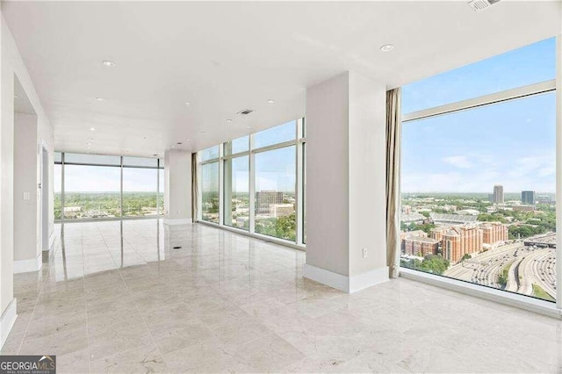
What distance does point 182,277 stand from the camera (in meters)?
4.41

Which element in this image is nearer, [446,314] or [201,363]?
[201,363]

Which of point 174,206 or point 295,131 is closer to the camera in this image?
point 295,131

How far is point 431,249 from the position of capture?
168 inches

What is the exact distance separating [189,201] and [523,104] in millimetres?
10578

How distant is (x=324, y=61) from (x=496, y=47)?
1.93 metres

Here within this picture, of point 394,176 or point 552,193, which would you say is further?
point 394,176

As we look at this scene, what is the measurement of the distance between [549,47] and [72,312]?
6148 millimetres

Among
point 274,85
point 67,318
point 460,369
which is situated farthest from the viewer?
point 274,85

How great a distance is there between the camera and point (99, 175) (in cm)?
1251

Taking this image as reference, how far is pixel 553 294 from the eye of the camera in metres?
3.13

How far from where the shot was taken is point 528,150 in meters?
3.38

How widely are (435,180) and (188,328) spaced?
3885 mm

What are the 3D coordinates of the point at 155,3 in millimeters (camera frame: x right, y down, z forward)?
(-1074, -1571, 2408)

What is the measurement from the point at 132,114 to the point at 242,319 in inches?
195

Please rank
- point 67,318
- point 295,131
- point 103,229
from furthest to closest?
1. point 103,229
2. point 295,131
3. point 67,318

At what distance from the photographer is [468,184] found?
389 cm

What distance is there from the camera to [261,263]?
5.26 meters

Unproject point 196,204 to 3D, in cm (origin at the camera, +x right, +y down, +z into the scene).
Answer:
(-351, 75, 1164)

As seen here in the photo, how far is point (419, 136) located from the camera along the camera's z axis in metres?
4.43

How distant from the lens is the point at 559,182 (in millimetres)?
3043

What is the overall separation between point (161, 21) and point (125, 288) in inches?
135

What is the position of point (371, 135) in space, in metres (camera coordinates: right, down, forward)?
(1.32, -0.75, 4.12)
